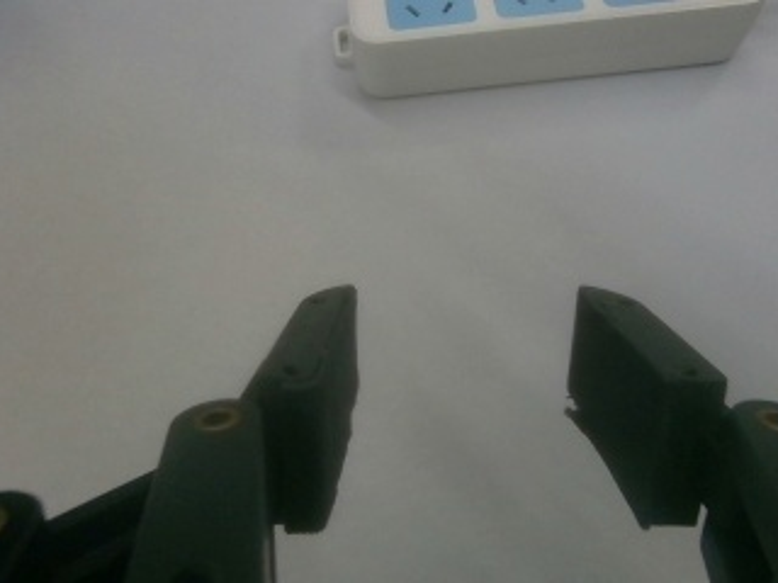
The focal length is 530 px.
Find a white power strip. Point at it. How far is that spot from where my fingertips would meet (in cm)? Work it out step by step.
Where the fingertips would meet: pixel (459, 322), depth ≈ 11.2 cm
White power strip: pixel (419, 44), depth ≈ 20.3 cm
Forward = object depth - fingertip depth = 20.3 - 11.2 = 9.1 cm
Right of the fingertips ≈ -0.8 cm
Down from the fingertips ≈ -10.1 cm
Straight-line distance = √(forward² + right² + down²) = √(9.1² + (-0.8)² + (-10.1)²) = 13.6 cm
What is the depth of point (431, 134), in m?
0.216
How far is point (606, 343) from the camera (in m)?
0.087
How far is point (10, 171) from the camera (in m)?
0.214
